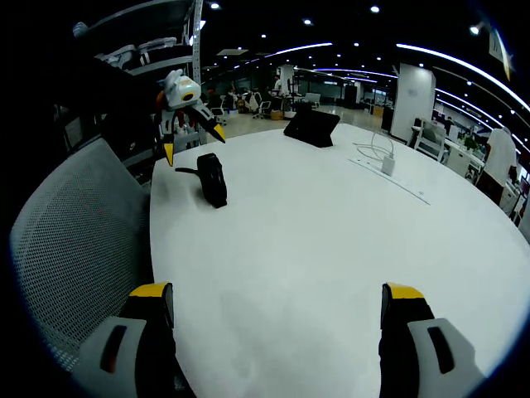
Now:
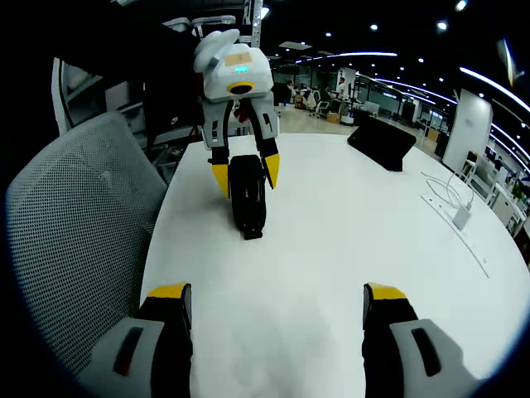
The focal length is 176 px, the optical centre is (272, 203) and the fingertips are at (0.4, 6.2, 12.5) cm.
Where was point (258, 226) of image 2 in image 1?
[223, 199]
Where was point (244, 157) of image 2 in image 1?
[205, 155]
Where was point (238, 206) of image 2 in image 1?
[207, 185]
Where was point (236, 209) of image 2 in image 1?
[207, 189]
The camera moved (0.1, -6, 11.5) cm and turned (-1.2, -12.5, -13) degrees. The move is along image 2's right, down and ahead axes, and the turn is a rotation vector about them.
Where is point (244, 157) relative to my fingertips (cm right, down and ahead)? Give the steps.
Same point in image 1: (205, 155)
Lens distortion: too large to triangulate
Depth by eye ≈ 23.5 cm
Right of the camera ≈ -3.8 cm
Down from the camera ≈ -6.4 cm
From the fingertips = (right, down, depth) - fingertips = (-3.8, -6.4, 23.5) - (0.4, 6.2, 12.5) = (-4.2, -12.6, 11.0) cm
Between the fingers? no
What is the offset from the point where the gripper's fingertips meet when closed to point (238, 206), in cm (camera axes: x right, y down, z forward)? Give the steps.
Same point in image 1: (207, 185)
Lens distortion: too large to triangulate
Depth by eye ≈ 22.0 cm
Right of the camera = (x - centre x) × depth / focal length = (238 - 272) × 22.0 / 176 = -4.2 cm
Down from the camera = (y - centre y) × depth / focal length = (206 - 203) × 22.0 / 176 = 0.4 cm
From the fingertips = (right, down, depth) - fingertips = (-4.2, 0.4, 22.0) - (0.4, 6.2, 12.5) = (-4.6, -5.8, 9.5) cm
Between the fingers? no
